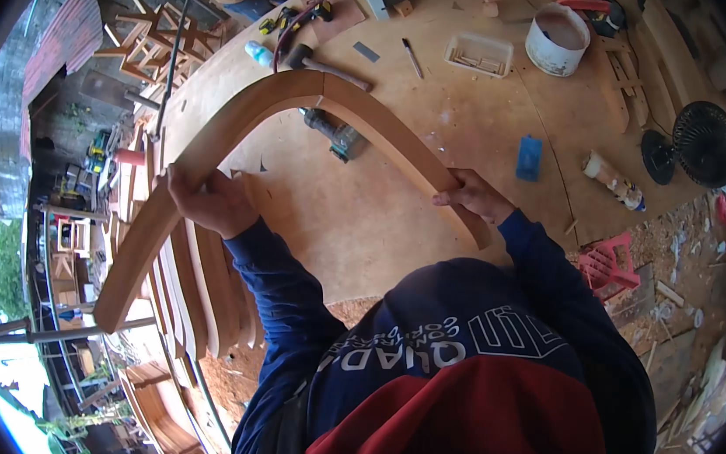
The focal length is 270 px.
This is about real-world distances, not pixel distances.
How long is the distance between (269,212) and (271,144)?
0.219 meters

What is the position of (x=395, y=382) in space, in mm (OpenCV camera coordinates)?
(24, 115, 175)

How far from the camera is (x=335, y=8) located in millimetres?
697

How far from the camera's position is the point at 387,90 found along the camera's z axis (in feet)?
2.126

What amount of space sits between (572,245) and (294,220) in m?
0.720

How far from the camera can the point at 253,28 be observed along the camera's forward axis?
886 millimetres

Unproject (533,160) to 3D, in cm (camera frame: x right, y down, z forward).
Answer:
(35.4, -13.8, 46.7)

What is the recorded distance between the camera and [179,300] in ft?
1.864

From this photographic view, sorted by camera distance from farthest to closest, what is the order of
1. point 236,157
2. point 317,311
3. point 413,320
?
point 236,157
point 317,311
point 413,320

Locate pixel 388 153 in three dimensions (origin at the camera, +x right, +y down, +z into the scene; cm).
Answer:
(4.0, -11.6, 41.5)

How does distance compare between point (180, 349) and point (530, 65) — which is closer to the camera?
point (530, 65)

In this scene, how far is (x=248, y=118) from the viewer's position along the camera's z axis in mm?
321

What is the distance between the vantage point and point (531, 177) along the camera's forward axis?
48.9 cm

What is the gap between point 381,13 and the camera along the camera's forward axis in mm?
594

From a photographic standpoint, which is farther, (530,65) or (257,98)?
(530,65)

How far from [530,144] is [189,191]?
0.614 metres

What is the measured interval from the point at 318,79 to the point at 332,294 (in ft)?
1.753

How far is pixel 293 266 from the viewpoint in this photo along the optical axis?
39.2cm

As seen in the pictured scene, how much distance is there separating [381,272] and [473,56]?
0.608 m

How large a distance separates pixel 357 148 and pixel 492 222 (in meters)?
0.381

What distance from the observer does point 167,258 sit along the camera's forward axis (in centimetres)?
59.2

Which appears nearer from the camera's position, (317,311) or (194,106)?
(317,311)

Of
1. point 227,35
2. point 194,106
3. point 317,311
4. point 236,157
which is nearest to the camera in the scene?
point 317,311
